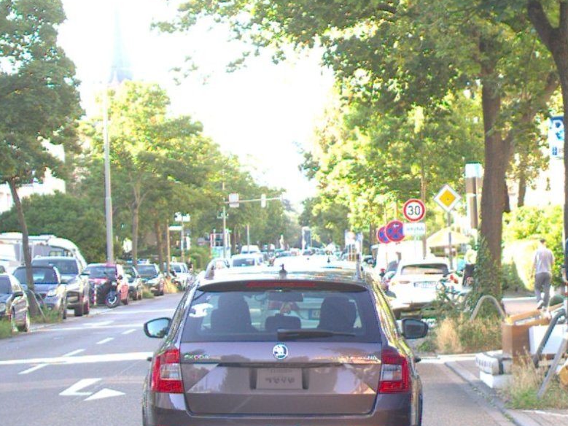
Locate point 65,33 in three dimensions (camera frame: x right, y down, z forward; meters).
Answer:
(-4.78, -3.90, 54.66)

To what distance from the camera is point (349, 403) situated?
14475 millimetres

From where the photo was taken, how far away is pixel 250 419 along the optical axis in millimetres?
14463

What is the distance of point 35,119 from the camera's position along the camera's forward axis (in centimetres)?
5405

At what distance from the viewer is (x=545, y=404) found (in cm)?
2470

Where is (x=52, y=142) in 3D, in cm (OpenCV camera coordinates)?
(-621, -188, 6710)

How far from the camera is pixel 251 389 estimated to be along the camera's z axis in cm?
1427

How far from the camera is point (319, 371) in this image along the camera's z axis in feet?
47.2

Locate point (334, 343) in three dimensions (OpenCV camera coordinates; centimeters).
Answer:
(29, 75, 1447)

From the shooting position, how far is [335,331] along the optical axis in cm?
1464

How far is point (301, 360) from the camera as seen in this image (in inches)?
570

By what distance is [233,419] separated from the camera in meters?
14.5
